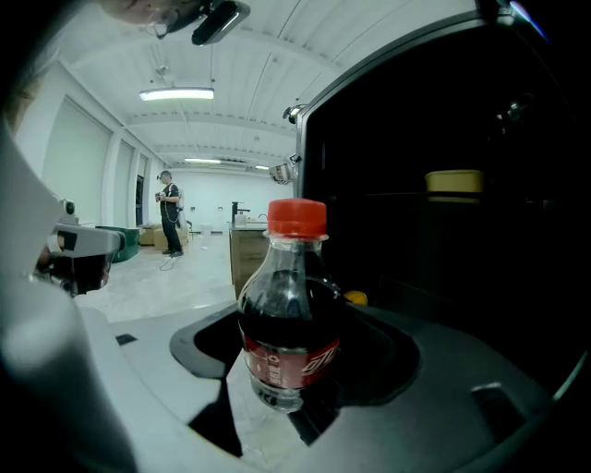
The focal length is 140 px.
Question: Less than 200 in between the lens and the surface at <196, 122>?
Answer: yes

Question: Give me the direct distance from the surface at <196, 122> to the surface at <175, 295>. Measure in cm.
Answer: 322.0 cm

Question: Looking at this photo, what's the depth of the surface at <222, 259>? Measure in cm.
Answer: 243.7 cm

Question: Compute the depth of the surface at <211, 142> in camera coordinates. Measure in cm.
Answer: 337.1 cm

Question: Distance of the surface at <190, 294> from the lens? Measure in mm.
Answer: 1206 mm

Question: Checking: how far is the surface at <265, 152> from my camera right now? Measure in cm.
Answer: 437.9 cm

